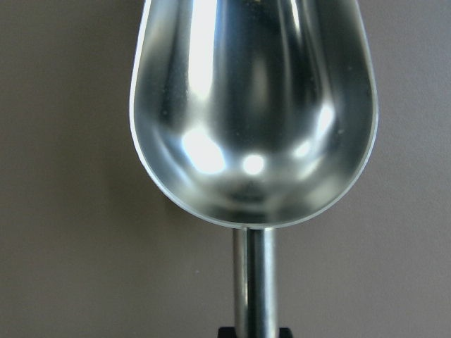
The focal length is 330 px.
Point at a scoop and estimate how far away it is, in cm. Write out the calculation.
Location: (254, 102)
Edge pixels: (146, 169), (362, 169)
Apparent span = 362 - 146 = 216 px
Physical span ≈ 8.9 cm
Depth = focal length * physical span / apparent span = 330 * 8.9 / 216 = 13.6 cm
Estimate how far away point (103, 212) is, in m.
0.188
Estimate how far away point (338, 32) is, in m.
0.149
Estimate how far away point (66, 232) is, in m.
0.189
